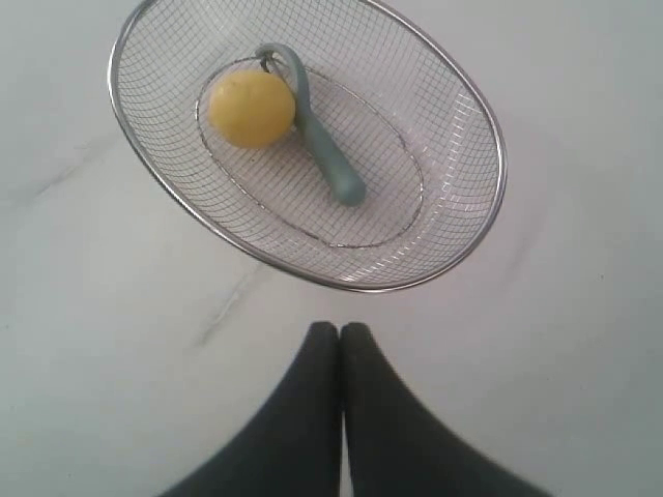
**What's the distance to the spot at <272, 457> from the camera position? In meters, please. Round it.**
around 0.07 m

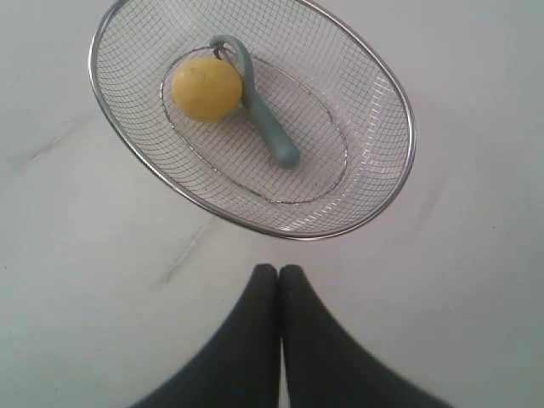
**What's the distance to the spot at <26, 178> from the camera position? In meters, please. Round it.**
around 0.40 m

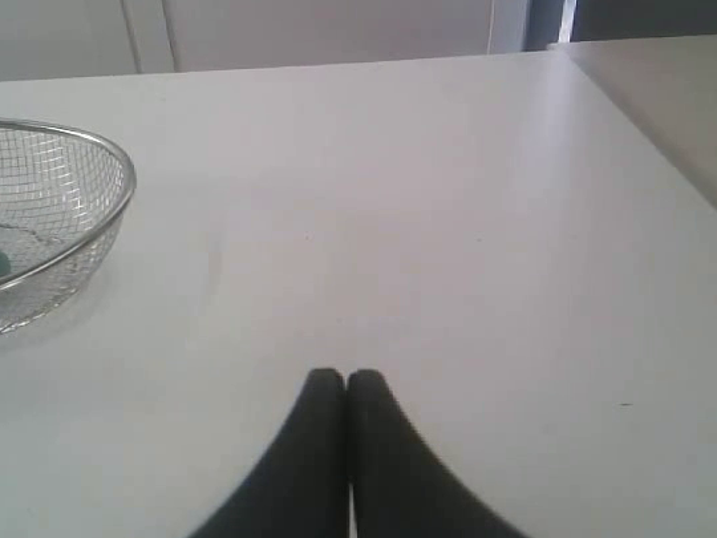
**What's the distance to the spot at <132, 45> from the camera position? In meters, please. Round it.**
around 1.02 m

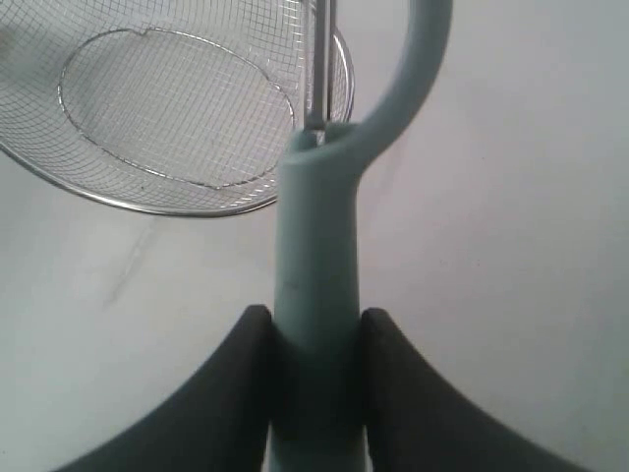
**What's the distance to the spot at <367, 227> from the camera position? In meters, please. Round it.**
around 0.37 m

